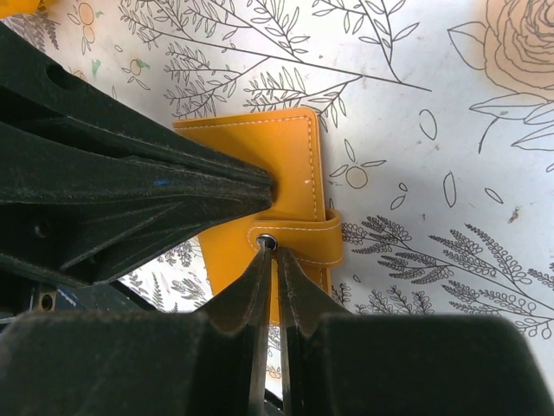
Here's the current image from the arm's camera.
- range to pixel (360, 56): 12.0 cm
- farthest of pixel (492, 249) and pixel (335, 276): pixel (335, 276)
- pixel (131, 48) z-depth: 17.7 cm
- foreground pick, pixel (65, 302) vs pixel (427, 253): pixel (427, 253)
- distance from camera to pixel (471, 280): 13.0 cm
